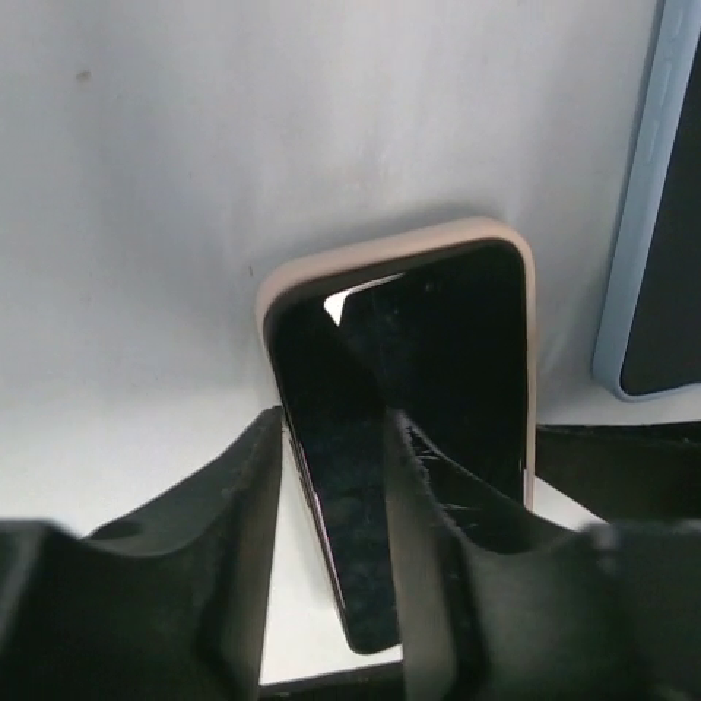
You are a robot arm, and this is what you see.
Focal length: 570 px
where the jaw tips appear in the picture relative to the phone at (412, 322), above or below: Below
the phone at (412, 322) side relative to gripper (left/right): Right
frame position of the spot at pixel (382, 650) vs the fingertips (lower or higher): Lower
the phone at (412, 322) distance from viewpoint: 14.9 centimeters
